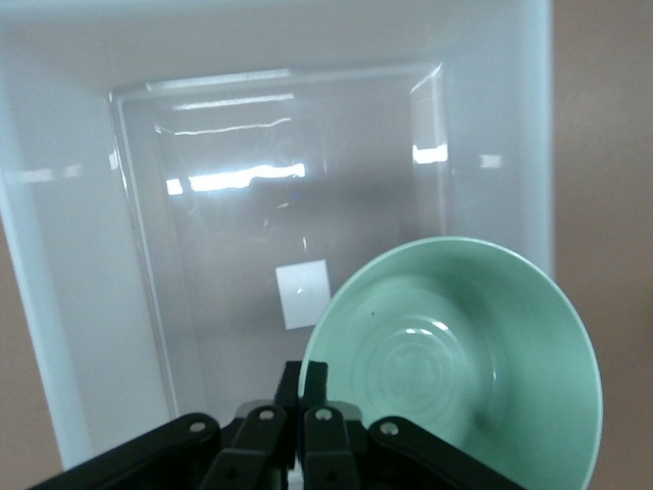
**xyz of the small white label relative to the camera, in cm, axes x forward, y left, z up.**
(28.5, 1.9, -3.3)

